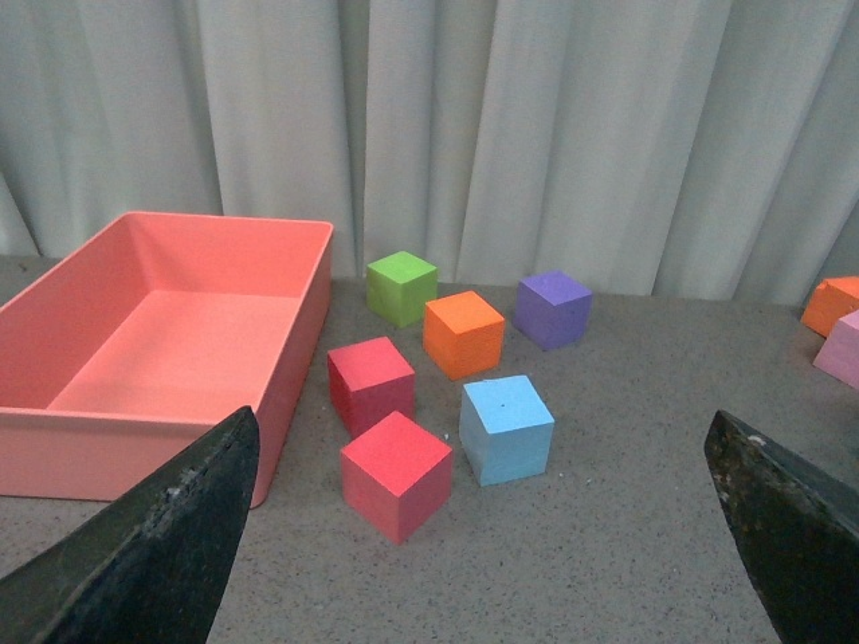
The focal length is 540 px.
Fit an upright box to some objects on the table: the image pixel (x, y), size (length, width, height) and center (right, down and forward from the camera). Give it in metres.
pink cube: [396, 474]; [0.062, 0.058, 0.059]; [-0.024, 0.121, 0.398] m
light blue cube: [506, 428]; [0.060, 0.058, 0.064]; [0.059, 0.094, 0.444] m

